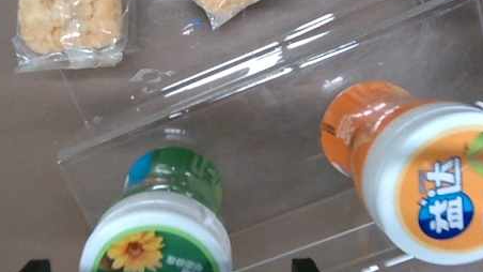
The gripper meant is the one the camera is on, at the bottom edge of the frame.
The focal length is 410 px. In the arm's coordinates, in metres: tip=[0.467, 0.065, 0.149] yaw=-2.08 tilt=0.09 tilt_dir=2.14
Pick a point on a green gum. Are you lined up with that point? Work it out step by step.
Green gum: at (157, 266)
Going straight down, the gripper lands at: (175, 263)
Offset right in the image ~ -0.006 m
Offset up in the image ~ 0.006 m
Image right, in the arm's axes = (cos(yaw), sin(yaw)) = (cos(-2.08), sin(-2.08)) = (-0.487, -0.873)
Image up, in the arm's axes = (-sin(yaw), cos(yaw)) = (0.873, -0.487)
Move = offset right * image right + offset up * image up = -0.006 * (-0.487, -0.873) + 0.006 * (0.873, -0.487) = (0.008, 0.002) m
Goal = tip + move = (0.467, 0.065) + (0.008, 0.002) = (0.475, 0.067) m
Distance to move = sqrt(0.008**2 + 0.002**2) = 0.008 m
Lined up (within 0.02 m)? 0.008 < 0.02, so yes
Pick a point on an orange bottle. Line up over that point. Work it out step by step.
Orange bottle: at (437, 175)
Going straight down, the gripper lands at: (175, 263)
Offset right in the image ~ 0.087 m
Offset up in the image ~ 0.038 m
Image right, in the arm's axes = (cos(yaw), sin(yaw)) = (cos(-2.08), sin(-2.08)) = (-0.487, -0.873)
Image up, in the arm's axes = (-sin(yaw), cos(yaw)) = (0.873, -0.487)
Move = offset right * image right + offset up * image up = 0.087 * (-0.487, -0.873) + 0.038 * (0.873, -0.487) = (-0.009, -0.094) m
Goal = tip + move = (0.467, 0.065) + (-0.009, -0.094) = (0.458, -0.029) m
Distance to move = sqrt((-0.009)**2 + (-0.094)**2) = 0.094 m
Lined up to begin with (within 0.02 m)? 0.094 >= 0.02, so no
